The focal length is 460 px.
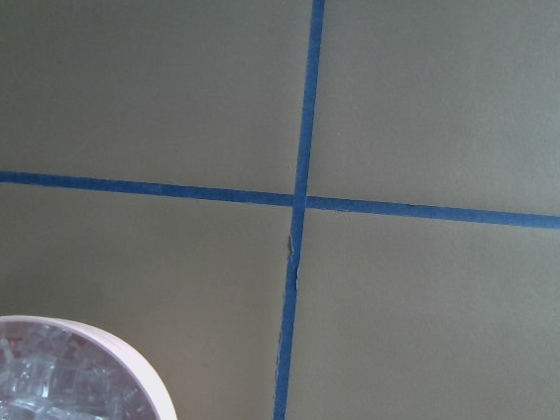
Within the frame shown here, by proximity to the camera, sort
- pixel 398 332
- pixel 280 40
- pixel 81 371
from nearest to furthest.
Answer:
pixel 81 371 < pixel 398 332 < pixel 280 40

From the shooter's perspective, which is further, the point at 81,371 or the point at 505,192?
the point at 505,192

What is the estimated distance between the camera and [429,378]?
1.163 ft

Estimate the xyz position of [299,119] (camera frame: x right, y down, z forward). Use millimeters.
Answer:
(16, -75, 380)

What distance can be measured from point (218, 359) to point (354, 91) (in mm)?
245

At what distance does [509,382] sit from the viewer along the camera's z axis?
0.349 metres

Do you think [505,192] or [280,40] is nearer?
[505,192]

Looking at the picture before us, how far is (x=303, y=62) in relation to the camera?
0.383 m

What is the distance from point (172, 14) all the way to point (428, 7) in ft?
0.706

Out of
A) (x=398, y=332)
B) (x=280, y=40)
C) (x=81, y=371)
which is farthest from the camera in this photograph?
(x=280, y=40)

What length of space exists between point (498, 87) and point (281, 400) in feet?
1.002

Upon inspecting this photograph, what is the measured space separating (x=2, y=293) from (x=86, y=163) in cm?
13.0

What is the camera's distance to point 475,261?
1.176ft

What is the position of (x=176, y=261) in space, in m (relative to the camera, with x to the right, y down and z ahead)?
(-0.085, 0.042, 0.379)

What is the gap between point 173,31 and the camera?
396mm

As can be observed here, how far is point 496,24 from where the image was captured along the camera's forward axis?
37.2 centimetres

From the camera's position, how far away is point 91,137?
394 mm

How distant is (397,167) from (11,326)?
0.990ft

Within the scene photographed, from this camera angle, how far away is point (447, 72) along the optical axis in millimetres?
372

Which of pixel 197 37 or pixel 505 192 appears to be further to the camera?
pixel 197 37

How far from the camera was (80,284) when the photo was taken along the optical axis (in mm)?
384

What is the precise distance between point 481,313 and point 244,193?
0.692 feet

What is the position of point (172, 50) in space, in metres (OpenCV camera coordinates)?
(-0.091, -0.136, 0.394)
